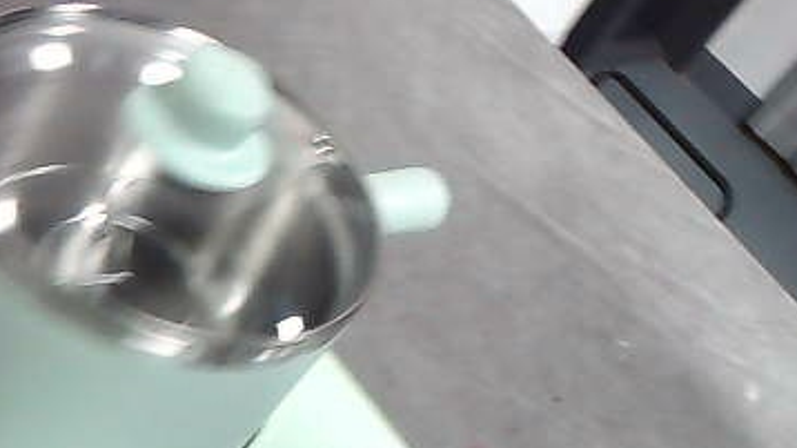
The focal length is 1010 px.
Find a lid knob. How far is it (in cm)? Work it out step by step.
Pixel: (201, 121)
Edge pixels: (156, 159), (272, 88)
Apparent span = sqrt((272 - 156)^2 + (159 - 88)^2) = 136 px
Physical span: about 4.5 cm
Distance = focal length * physical span / apparent span = 1010 * 4.5 / 136 = 33.4 cm
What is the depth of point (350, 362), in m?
0.554
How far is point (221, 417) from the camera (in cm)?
34.6
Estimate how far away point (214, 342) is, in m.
0.310
